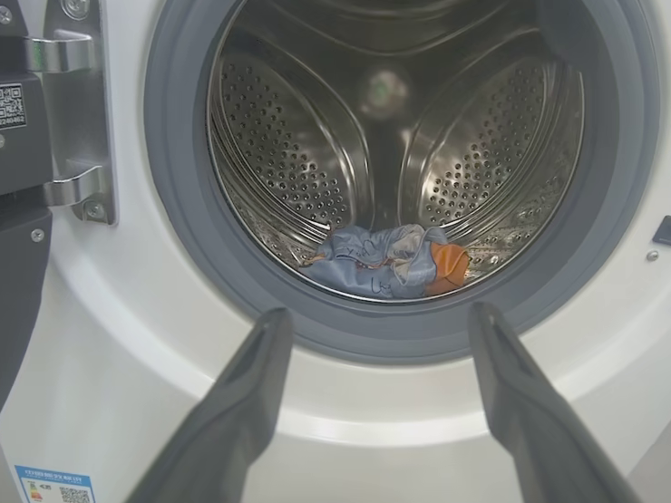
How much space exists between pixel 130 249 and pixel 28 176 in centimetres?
8.9

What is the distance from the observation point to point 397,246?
0.403 m

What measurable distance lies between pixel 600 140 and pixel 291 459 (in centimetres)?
36.1

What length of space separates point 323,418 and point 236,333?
4.30 inches

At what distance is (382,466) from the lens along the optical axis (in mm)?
409

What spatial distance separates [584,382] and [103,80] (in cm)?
40.2

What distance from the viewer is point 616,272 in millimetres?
311

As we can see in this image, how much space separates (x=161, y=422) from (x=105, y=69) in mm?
270

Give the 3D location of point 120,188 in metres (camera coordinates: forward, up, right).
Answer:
(0.294, 0.040, -0.136)

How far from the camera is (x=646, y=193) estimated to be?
0.922 ft

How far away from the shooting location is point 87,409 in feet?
1.217

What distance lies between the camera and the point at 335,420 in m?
0.389

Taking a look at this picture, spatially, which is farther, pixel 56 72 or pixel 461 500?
pixel 461 500

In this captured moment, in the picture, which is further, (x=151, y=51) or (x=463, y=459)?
(x=463, y=459)

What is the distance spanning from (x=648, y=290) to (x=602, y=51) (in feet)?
0.613

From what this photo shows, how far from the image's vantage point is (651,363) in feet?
1.081

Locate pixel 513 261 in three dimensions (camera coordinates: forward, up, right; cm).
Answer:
(35.1, -0.9, 14.6)

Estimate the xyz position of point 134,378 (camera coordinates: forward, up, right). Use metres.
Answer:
(0.353, -0.096, -0.151)

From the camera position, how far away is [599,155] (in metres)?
0.280

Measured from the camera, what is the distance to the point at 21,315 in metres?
0.260

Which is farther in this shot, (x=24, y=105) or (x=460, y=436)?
(x=460, y=436)
